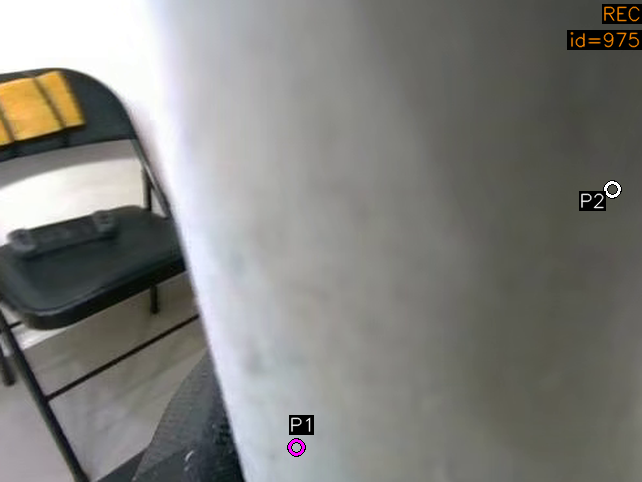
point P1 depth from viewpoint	0.061 metres
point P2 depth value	0.044 metres
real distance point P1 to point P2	0.043 metres
